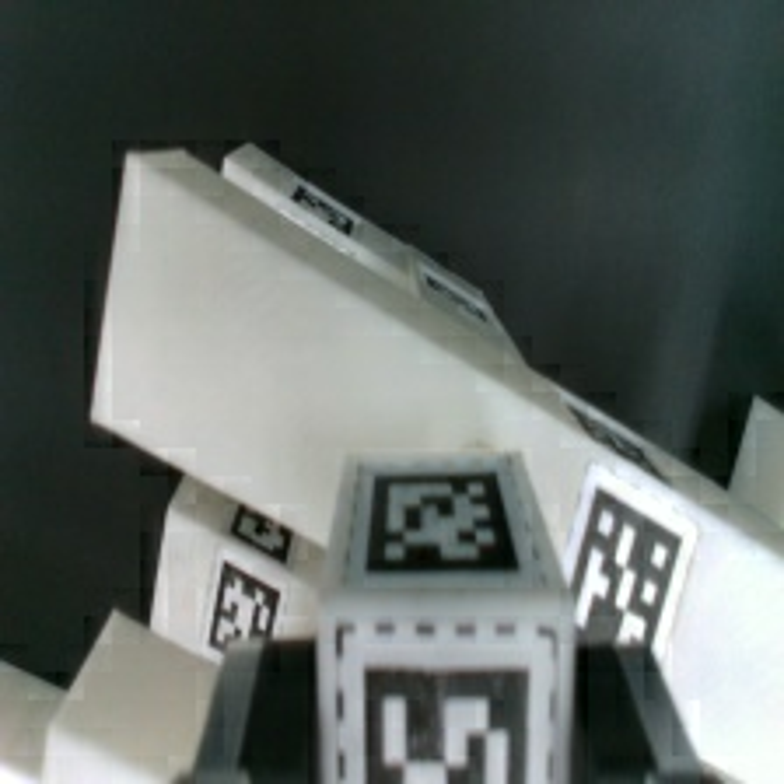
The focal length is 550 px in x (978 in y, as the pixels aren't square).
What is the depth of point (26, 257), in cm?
20.2
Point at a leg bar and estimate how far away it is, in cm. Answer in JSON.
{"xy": [442, 596], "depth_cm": 6.7}
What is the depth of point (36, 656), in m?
0.222
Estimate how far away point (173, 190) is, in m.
0.104
